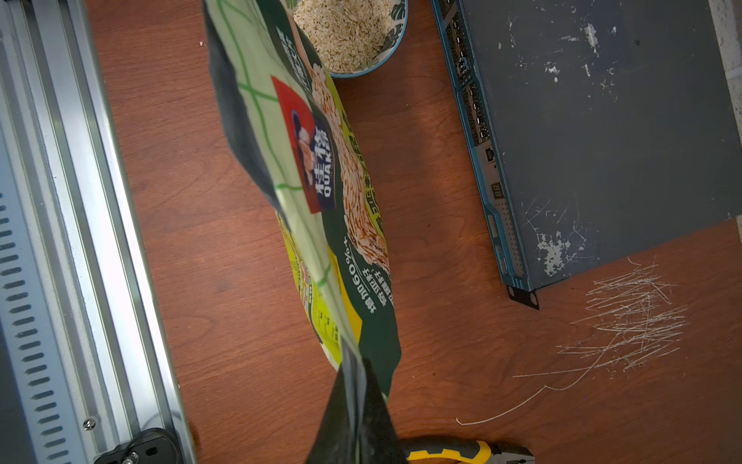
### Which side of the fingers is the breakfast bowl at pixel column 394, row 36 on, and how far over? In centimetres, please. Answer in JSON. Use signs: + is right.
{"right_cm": 3.1}

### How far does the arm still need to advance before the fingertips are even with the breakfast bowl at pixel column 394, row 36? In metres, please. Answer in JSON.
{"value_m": 0.224}

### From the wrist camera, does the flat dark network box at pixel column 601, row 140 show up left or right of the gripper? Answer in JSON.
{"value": "right"}

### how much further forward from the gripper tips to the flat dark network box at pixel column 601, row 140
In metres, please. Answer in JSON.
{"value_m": 0.219}

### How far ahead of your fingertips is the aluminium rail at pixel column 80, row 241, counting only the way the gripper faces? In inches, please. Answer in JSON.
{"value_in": 6.1}

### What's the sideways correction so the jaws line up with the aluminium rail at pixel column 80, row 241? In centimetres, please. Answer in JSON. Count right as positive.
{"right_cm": -27.0}

